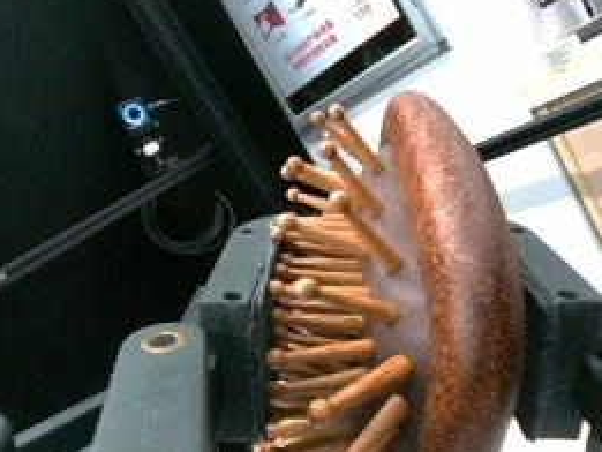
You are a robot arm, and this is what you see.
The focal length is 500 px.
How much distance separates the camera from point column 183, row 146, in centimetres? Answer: ~149.3cm
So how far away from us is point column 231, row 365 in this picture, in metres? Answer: ~0.083m
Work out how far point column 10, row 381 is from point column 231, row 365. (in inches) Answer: ~50.8in
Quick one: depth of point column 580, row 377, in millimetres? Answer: ~78mm
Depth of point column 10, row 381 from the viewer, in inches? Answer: ~45.6in
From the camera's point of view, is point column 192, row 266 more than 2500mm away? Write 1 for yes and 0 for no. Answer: 0
